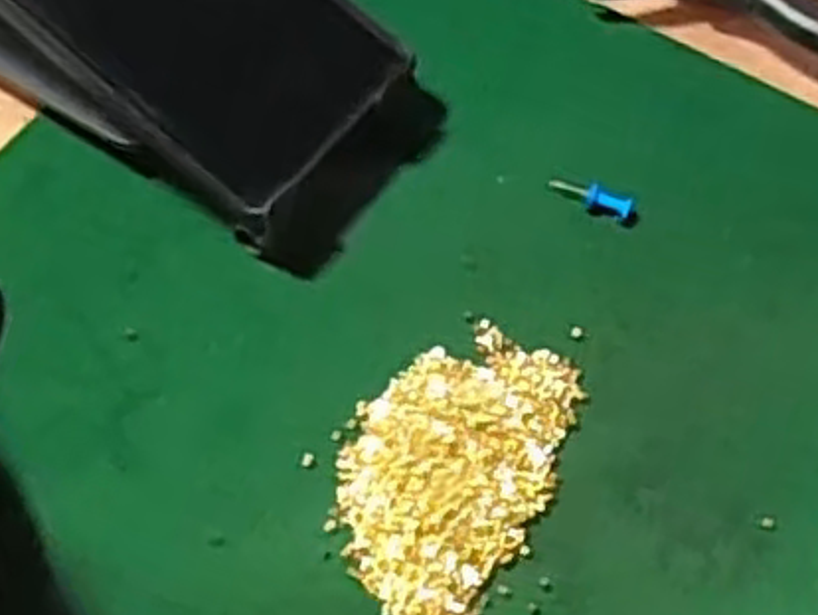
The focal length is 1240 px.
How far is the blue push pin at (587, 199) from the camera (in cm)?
36.0
